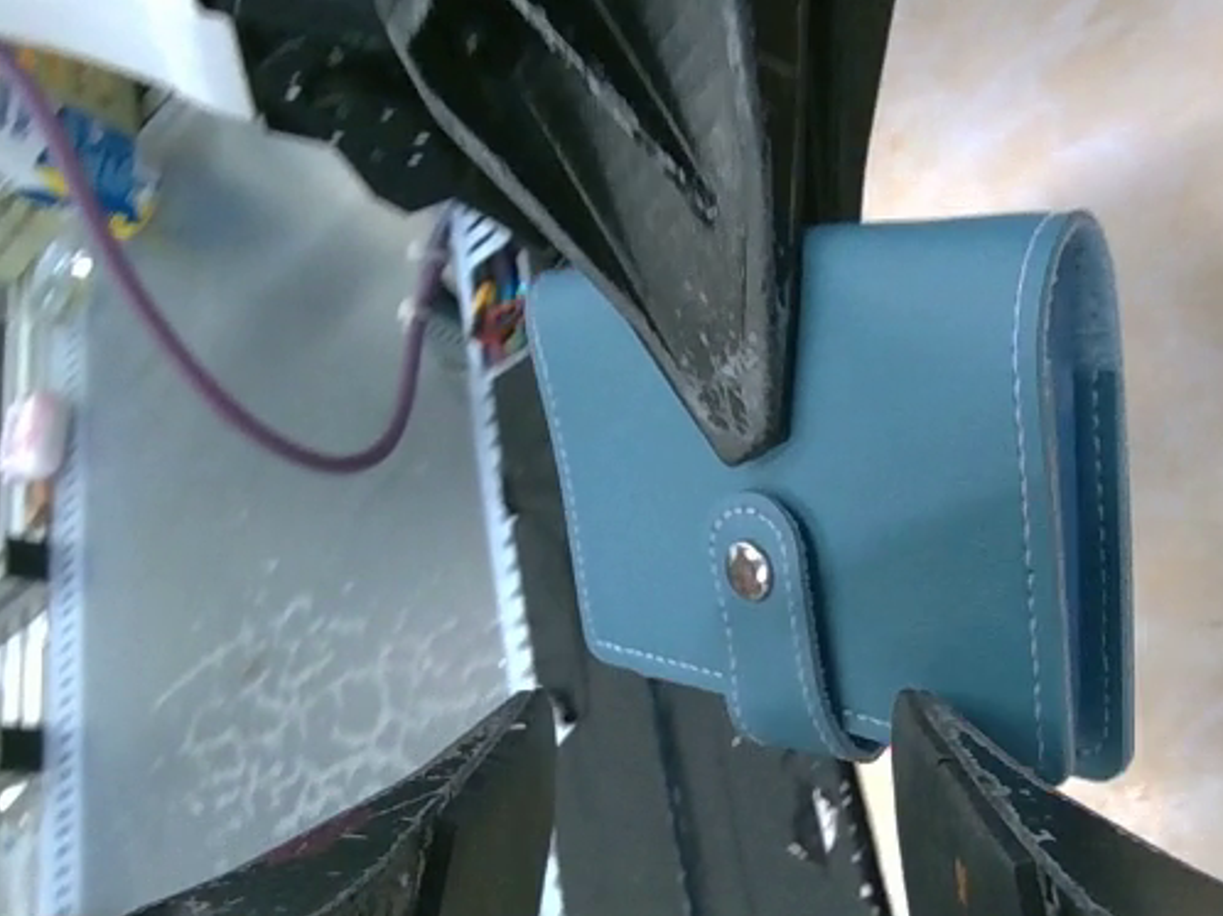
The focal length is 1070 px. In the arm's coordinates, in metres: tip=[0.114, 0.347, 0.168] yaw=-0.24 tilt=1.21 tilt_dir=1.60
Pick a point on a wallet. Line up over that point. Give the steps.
Wallet: pixel (885, 561)
Going straight down, the gripper lands at: (807, 728)
Error right in the picture ≈ 0.020 m
Error up in the picture ≈ 0.021 m
Picture right, in the arm's axes = (cos(yaw), sin(yaw)) = (cos(-0.24), sin(-0.24)) = (0.971, -0.238)
Picture up, in the arm's axes = (-sin(yaw), cos(yaw)) = (0.238, 0.971)
Move = error right × picture right + error up × picture up = 0.020 × (0.971, -0.238) + 0.021 × (0.238, 0.971) = (0.024, 0.016) m
Target = tip + move = (0.114, 0.347) + (0.024, 0.016) = (0.138, 0.363) m
Length of the move = √(0.024² + 0.016²) = 0.029 m
Lined up before the move (within 0.02 m)? 0.029 ≥ 0.02, so no
